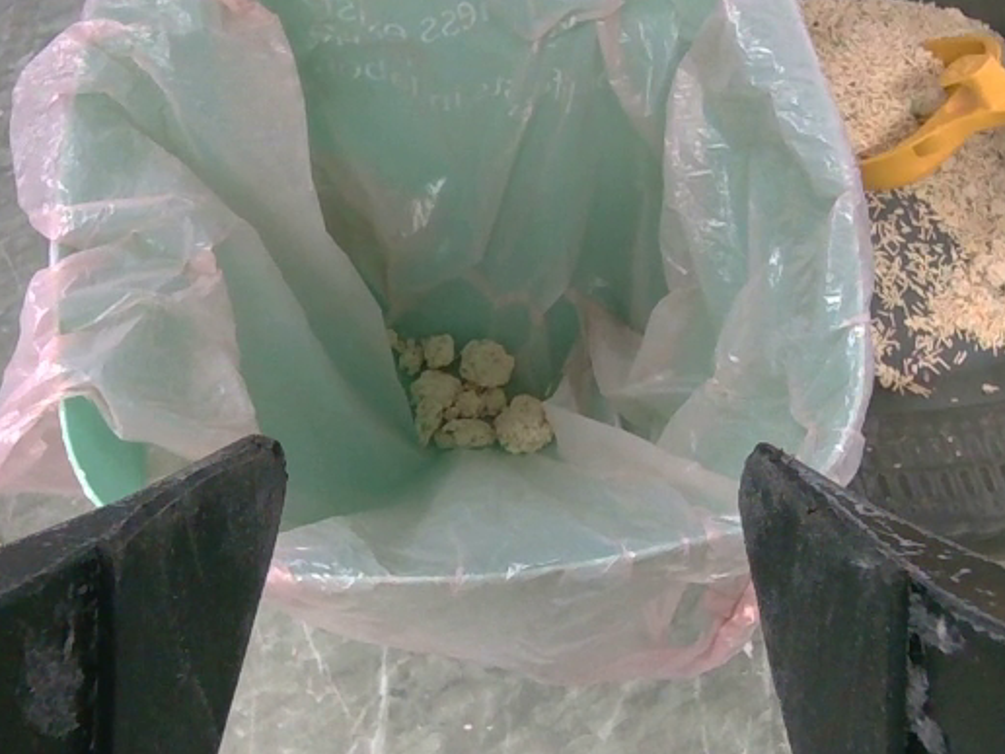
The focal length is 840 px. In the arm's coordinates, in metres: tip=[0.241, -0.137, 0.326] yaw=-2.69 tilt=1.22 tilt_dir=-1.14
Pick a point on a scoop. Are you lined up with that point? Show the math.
Scoop: at (994, 100)
Where the gripper would land, going straight down: (497, 580)
Offset right in the image ≈ 0.222 m
Offset up in the image ≈ 0.205 m
Image right, in the arm's axes = (cos(yaw), sin(yaw)) = (cos(-2.69), sin(-2.69)) = (-0.900, -0.436)
Image up, in the arm's axes = (-sin(yaw), cos(yaw)) = (0.436, -0.900)
Move = offset right × image right + offset up × image up = 0.222 × (-0.900, -0.436) + 0.205 × (0.436, -0.900) = (-0.110, -0.281) m
Target = tip + move = (0.241, -0.137) + (-0.110, -0.281) = (0.131, -0.418) m
Length of the move = √((-0.110)² + (-0.281)²) = 0.302 m
Lined up (within 0.02 m)? 0.302 ≥ 0.02, so no
